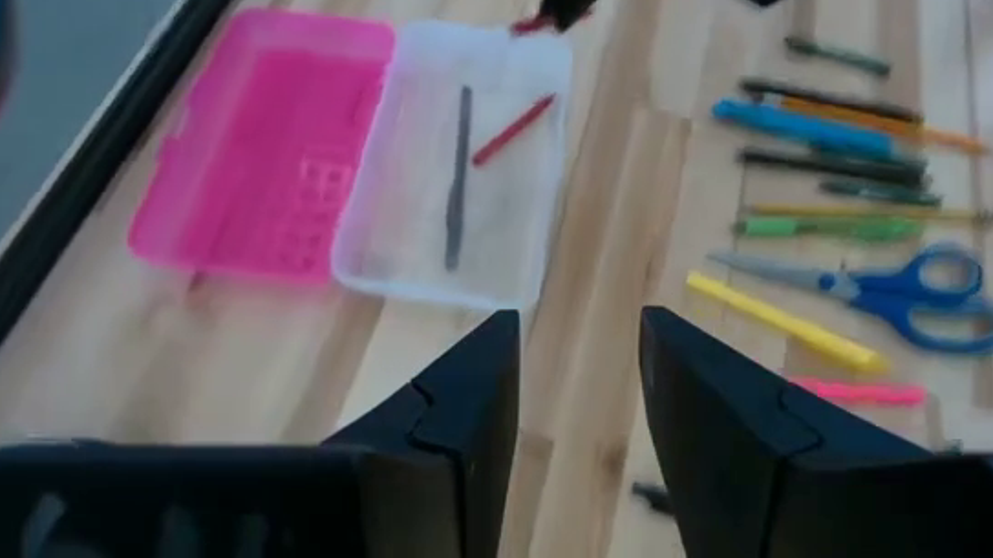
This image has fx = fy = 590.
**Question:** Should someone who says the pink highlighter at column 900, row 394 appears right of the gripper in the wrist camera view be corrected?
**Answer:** no

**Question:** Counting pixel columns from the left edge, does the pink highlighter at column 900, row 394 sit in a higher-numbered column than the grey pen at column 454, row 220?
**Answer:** yes

